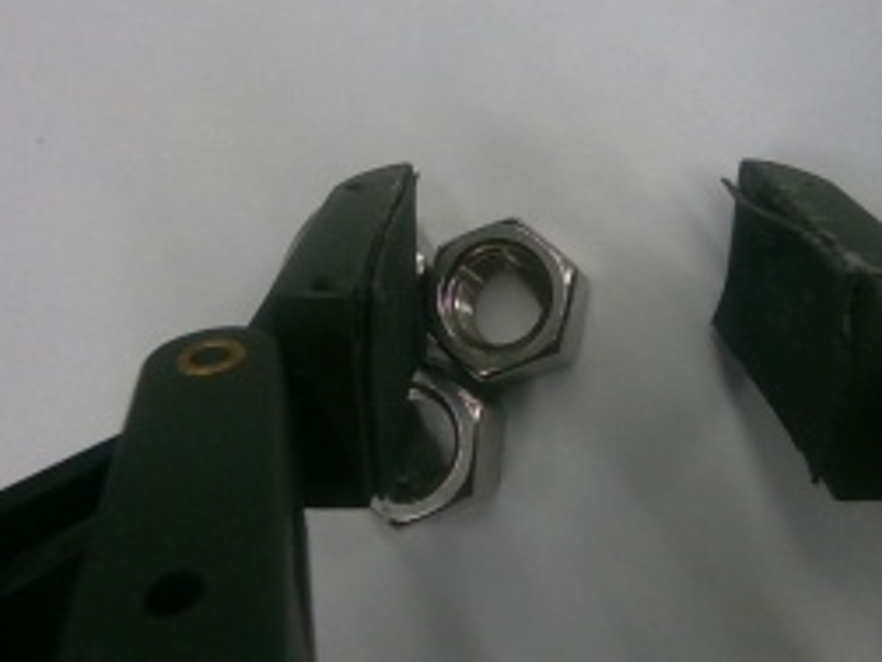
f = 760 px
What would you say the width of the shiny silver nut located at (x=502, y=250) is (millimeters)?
21 millimeters
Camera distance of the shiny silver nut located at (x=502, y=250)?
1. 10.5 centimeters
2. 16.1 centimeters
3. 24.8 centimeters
1. 10.5 centimeters
